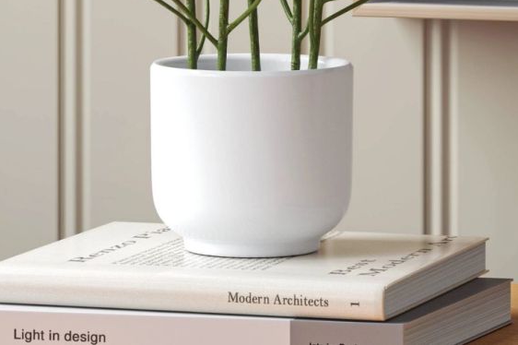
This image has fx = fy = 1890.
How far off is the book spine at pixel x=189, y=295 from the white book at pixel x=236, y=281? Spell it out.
Three centimetres.
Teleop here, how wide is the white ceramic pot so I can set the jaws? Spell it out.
Twelve centimetres.
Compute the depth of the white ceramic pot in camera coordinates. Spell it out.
One hundred fifteen centimetres.
